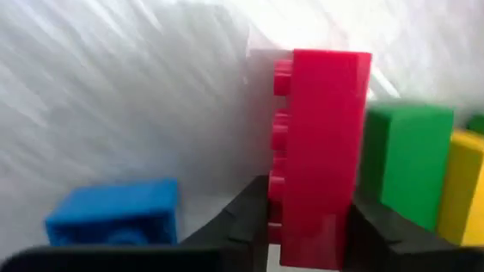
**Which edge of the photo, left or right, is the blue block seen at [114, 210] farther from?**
Right.

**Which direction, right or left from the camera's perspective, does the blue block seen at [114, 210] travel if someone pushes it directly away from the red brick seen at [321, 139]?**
Left.

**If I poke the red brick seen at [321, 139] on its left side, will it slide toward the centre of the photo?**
No.

